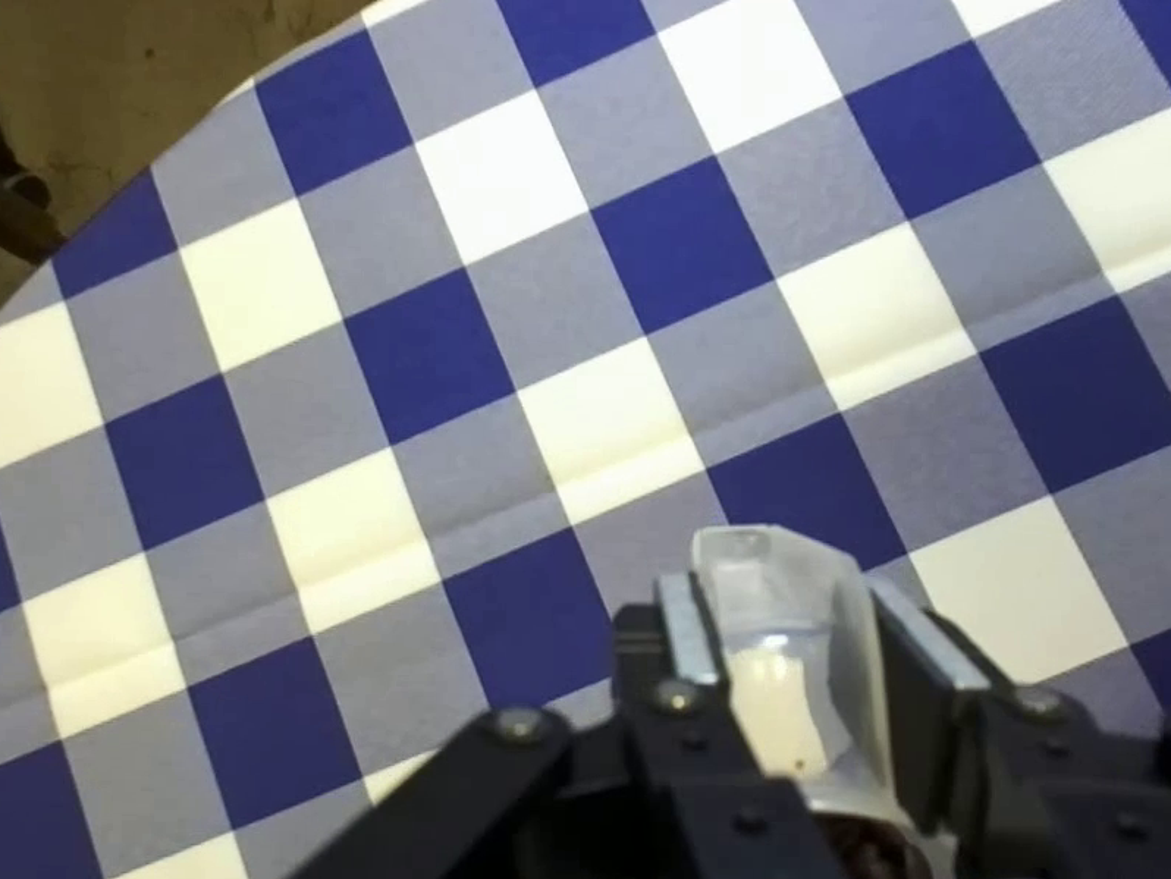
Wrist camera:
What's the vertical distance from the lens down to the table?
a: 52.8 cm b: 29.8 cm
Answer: b
